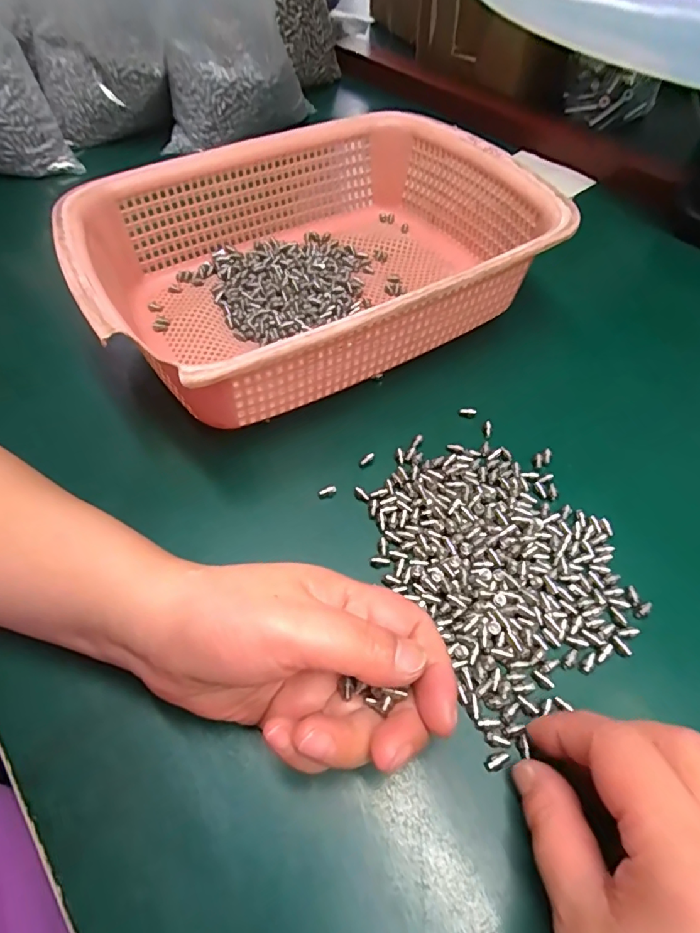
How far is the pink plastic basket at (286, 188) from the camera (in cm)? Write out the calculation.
Opposite edges: (91, 327), (572, 200)
Physical size ~ 34.0 cm
Apparent size = sqrt((572 - 91)**2 + (327 - 200)**2) = 497 px
Focal length ~ 500 px
Depth = focal length * physical size / apparent size = 500 * 34.0 / 497 = 34.2 cm
